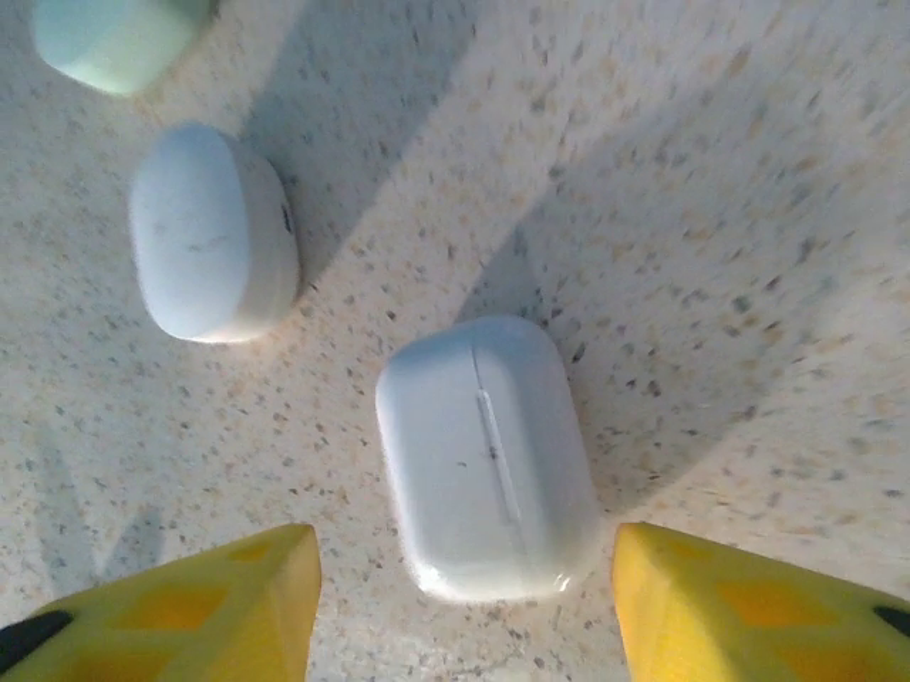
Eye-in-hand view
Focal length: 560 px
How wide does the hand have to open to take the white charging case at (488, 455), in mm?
42 millimetres
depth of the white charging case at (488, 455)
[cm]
11.2 centimetres
